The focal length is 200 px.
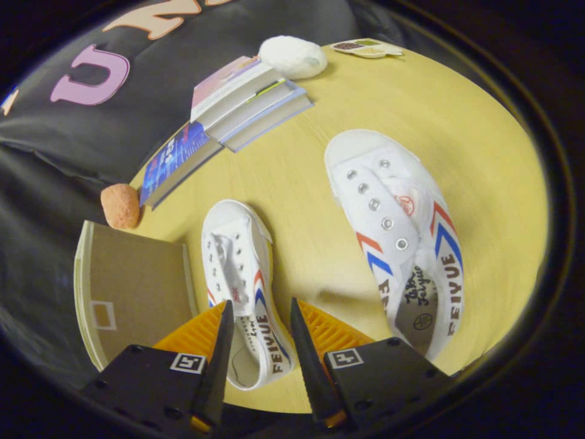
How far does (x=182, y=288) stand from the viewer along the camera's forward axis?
10.16 inches

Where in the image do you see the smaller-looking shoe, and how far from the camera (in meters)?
(238, 268), 0.182 meters

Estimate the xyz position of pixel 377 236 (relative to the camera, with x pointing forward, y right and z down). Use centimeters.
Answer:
(13.0, 6.0, 1.3)

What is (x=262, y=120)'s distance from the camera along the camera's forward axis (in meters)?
0.278

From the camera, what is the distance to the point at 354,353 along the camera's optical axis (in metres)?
0.065

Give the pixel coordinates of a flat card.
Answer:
(369, 49)

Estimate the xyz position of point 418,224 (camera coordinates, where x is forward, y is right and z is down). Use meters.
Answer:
(0.122, 0.090, 0.003)

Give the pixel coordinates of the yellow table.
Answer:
(464, 122)

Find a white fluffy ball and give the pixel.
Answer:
(293, 58)

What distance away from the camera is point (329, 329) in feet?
0.324

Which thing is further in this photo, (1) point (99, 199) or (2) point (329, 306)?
(1) point (99, 199)

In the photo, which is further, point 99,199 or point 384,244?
point 99,199

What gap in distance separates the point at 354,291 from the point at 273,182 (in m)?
0.181

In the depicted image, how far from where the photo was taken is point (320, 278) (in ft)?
0.647

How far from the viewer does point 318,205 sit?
0.223 meters

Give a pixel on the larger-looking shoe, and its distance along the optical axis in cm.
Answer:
(397,225), 12.5 cm

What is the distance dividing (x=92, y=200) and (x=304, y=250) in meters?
0.923

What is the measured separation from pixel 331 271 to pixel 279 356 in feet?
0.353

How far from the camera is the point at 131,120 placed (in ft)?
1.563

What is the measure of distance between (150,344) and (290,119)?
424 millimetres

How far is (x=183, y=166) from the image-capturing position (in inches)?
13.36

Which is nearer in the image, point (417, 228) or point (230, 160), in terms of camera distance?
point (417, 228)

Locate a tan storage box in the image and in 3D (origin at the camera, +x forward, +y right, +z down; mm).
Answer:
(128,292), at (171, -201, 106)
